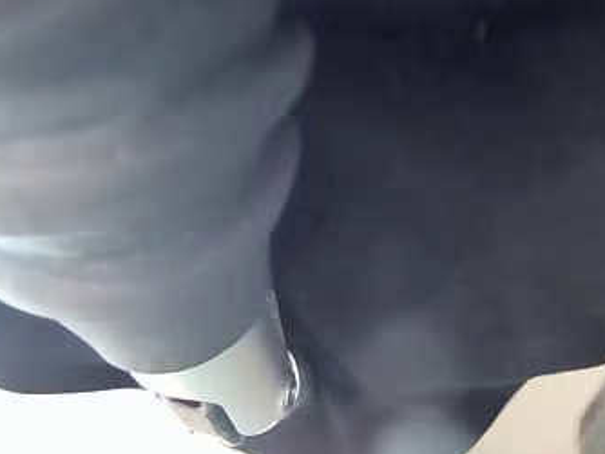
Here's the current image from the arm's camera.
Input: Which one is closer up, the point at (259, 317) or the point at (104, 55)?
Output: point at (104, 55)
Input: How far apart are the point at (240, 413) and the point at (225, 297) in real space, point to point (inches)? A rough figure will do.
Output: 1
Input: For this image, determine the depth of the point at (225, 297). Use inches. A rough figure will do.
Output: 3
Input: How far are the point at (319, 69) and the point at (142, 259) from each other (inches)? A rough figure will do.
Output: 2
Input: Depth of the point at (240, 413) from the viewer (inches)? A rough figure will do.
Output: 3
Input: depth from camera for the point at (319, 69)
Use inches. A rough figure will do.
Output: 4
